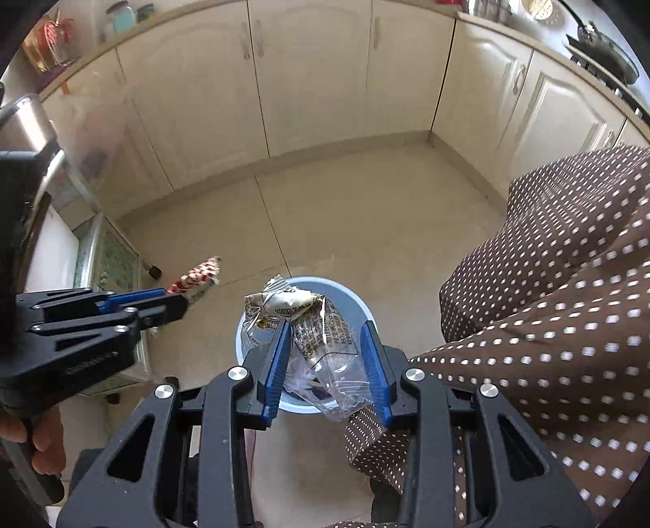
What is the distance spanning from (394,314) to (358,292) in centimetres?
12.3

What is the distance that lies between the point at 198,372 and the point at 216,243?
447mm

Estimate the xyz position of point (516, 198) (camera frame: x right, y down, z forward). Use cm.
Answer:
(30.6, -10.7, 30.3)

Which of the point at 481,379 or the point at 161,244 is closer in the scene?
the point at 481,379

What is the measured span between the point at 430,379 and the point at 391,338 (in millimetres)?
630

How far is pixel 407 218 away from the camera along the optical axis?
0.885m

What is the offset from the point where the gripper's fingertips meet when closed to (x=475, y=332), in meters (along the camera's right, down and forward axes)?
(0.166, 0.037, 0.105)

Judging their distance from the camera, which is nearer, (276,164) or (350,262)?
(350,262)

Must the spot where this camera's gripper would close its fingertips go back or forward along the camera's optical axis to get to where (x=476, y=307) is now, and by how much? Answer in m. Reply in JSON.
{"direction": "forward", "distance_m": 0.106}

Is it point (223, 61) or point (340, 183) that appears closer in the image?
point (223, 61)

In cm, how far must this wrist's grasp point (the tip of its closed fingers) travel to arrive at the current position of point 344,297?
32.8

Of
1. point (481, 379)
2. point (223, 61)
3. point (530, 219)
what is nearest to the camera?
point (481, 379)

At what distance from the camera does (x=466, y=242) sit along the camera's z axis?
32.67 inches

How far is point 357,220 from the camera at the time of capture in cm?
87.6

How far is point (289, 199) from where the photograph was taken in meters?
0.932

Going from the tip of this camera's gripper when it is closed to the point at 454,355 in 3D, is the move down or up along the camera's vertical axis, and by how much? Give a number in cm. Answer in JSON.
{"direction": "down", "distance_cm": 2.6}

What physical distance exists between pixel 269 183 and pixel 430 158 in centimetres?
78.4

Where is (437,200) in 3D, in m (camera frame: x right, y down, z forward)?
(0.466, -0.266, 0.937)

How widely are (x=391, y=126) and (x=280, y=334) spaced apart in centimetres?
119.5

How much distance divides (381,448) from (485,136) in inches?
45.29

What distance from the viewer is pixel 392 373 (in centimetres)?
7.9

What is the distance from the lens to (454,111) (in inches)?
35.60

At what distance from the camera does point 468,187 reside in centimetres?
99.5

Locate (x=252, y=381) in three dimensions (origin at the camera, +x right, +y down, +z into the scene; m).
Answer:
(-0.024, 0.039, 0.076)

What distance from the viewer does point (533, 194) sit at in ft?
0.816

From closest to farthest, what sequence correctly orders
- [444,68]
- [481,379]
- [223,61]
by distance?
1. [481,379]
2. [223,61]
3. [444,68]

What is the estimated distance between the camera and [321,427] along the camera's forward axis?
21.13 inches
